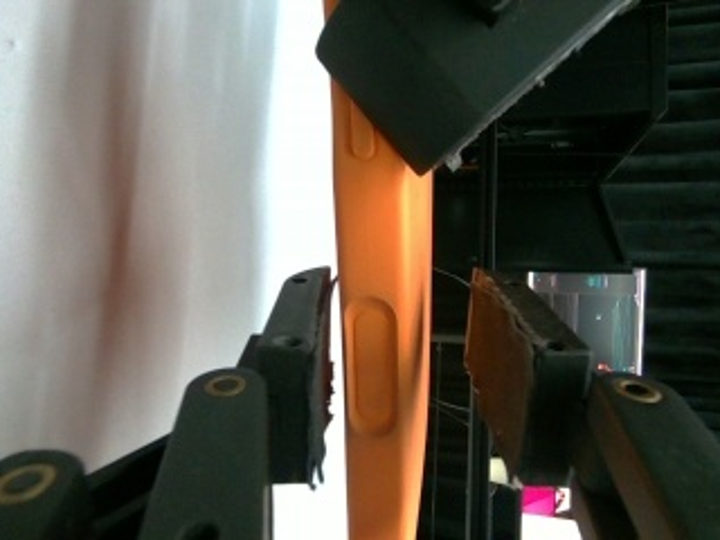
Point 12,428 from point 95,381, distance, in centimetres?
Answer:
About 2.3 centimetres apart.
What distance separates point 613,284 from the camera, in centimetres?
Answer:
Roughly 134.6 centimetres.
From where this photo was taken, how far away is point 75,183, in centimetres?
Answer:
Looks like 11.8 centimetres.
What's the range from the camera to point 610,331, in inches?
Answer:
I'd estimate 53.6 inches.
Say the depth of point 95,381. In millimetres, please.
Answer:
That's 126 millimetres.
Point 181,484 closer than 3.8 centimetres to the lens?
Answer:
no
